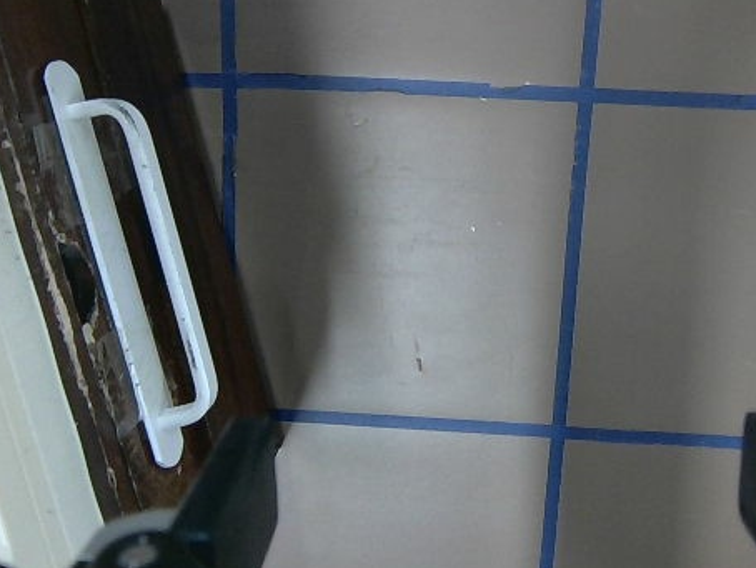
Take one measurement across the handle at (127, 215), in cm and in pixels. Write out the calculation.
True size ~ 16.3 cm
Opposite edges: (95, 100), (187, 423)
Apparent size = sqrt((187 - 95)**2 + (423 - 100)**2) = 336 px
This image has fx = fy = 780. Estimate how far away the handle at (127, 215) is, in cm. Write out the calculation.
Distance from the camera = focal length * true size / apparent size = 780 * 16.3 / 336 = 37.8 cm
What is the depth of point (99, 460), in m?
0.34
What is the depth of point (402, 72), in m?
0.51
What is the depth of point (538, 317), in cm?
54.0
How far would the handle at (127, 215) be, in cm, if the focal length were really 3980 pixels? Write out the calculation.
Distance from the camera = focal length * true size / apparent size = 3980 * 16.3 / 336 = 193.1 cm
